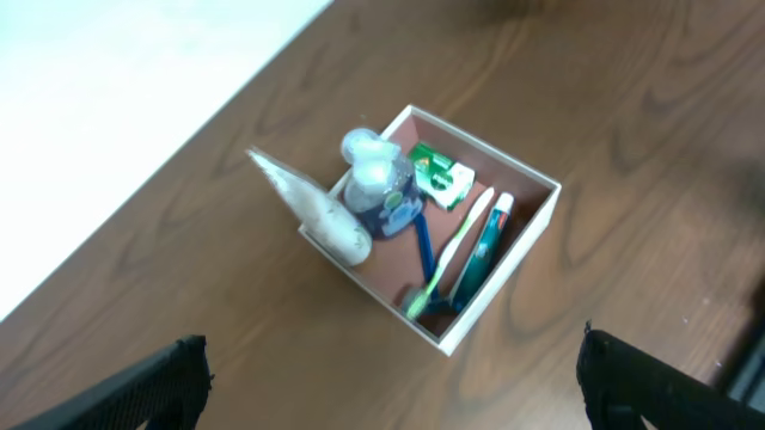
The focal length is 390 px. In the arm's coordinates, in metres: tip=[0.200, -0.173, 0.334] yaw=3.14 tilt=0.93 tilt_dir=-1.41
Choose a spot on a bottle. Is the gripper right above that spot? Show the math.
Bottle: at (384, 198)
Spot straight below the gripper: (455, 392)
Gap right in the picture ≈ -0.054 m
Gap up in the picture ≈ 0.179 m
Picture right, in the arm's axes = (cos(yaw), sin(yaw)) = (cos(3.14), sin(3.14)) = (-1.000, 0.002)
Picture up, in the arm's axes = (-sin(yaw), cos(yaw)) = (-0.002, -1.000)
Move = gap right × picture right + gap up × picture up = -0.054 × (-1.000, 0.002) + 0.179 × (-0.002, -1.000) = (0.054, -0.179) m
New position = tip + move = (0.200, -0.173) + (0.054, -0.179) = (0.254, -0.352) m
Length of the move = √(0.054² + (-0.179)²) = 0.187 m
Lined up (within 0.02 m)? 0.187 ≥ 0.02, so no
